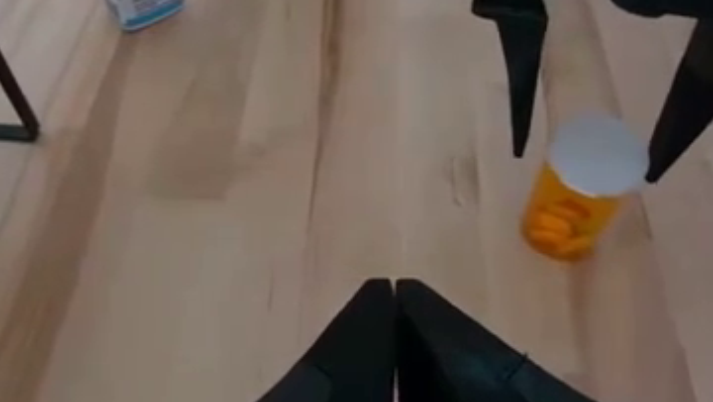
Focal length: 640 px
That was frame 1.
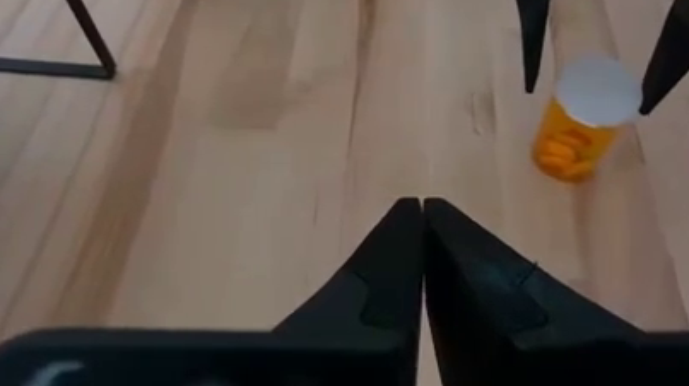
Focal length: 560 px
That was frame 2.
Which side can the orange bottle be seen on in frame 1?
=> right
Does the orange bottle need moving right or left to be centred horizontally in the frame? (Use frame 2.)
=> left
